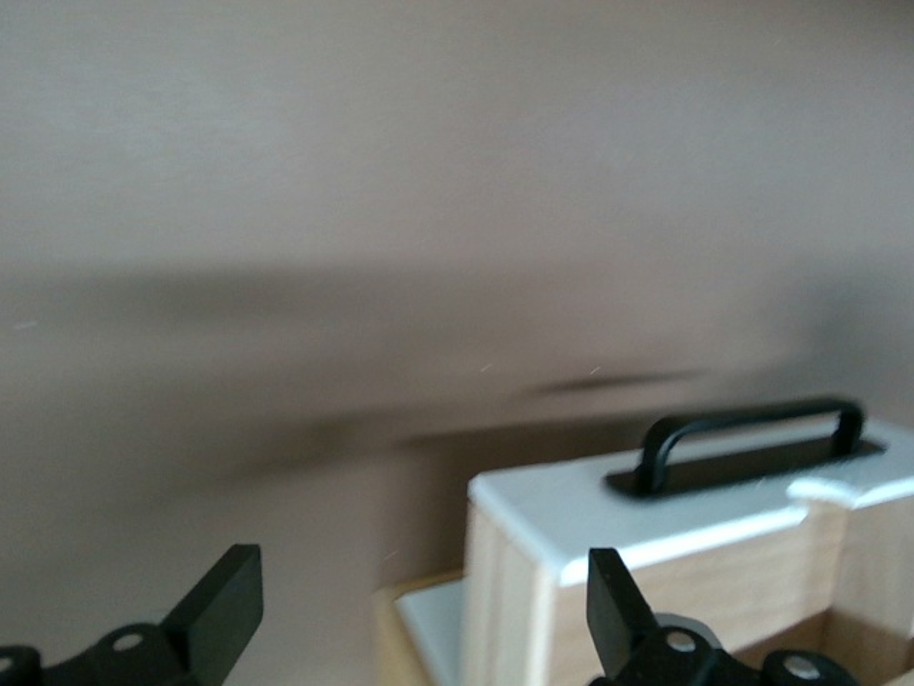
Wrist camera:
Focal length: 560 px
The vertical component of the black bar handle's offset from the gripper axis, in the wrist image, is 13 millimetres up.
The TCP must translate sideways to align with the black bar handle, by 117 millimetres right.
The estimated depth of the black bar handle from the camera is 275 millimetres.
